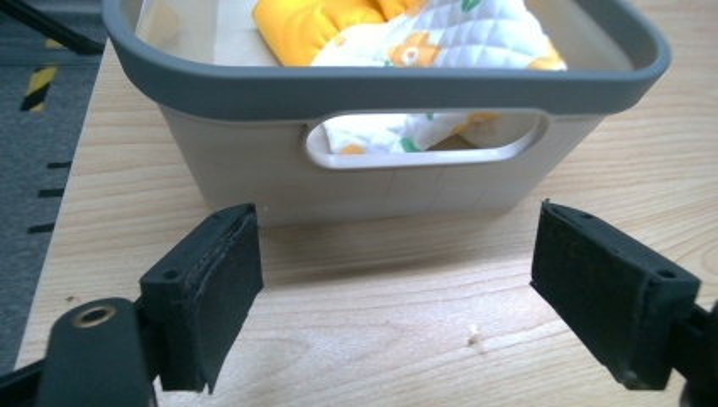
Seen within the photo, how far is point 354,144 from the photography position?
0.185 m

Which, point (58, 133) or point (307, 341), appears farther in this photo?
point (58, 133)

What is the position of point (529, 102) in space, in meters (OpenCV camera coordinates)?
(0.055, -0.033, 0.118)

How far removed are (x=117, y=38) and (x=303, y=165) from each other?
64 mm

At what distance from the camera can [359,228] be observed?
0.182 m

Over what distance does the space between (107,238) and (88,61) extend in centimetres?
121.2

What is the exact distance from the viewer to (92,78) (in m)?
1.029

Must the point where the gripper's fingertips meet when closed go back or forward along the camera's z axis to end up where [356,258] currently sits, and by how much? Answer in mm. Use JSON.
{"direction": "forward", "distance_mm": 58}

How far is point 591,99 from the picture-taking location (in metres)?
0.122

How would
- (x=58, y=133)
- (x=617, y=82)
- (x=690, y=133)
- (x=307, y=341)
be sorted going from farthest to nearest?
(x=58, y=133) → (x=690, y=133) → (x=307, y=341) → (x=617, y=82)

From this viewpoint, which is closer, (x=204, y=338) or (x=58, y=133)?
(x=204, y=338)

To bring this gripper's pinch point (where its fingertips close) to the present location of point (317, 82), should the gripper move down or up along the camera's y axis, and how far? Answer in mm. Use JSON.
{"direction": "up", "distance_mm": 40}

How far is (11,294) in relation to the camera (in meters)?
0.687

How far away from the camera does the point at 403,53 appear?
19.0 cm

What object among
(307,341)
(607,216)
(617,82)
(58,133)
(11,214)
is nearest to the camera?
(617,82)

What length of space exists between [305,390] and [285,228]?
0.235 ft

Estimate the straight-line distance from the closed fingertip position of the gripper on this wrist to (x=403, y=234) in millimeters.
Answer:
71

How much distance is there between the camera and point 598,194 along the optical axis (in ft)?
0.708

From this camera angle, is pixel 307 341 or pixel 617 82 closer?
pixel 617 82

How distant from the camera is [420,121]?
7.10 inches

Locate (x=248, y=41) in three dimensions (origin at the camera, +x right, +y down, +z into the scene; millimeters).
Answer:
(-75, -109, 246)

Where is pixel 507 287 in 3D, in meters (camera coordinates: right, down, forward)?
(0.070, 0.040, 0.174)

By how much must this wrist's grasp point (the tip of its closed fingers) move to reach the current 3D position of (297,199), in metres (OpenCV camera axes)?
(-0.035, -0.009, 0.040)

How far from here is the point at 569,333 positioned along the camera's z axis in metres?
0.165

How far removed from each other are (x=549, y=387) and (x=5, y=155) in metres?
1.167

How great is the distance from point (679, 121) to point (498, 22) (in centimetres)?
21.5

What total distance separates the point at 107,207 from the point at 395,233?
13.5cm
